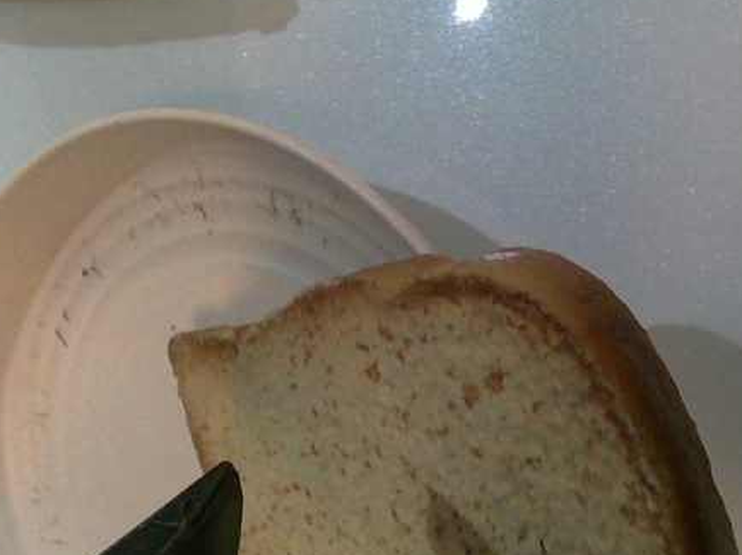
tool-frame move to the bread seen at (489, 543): 0.004 m to the left, 0.022 m down and 0.011 m forward
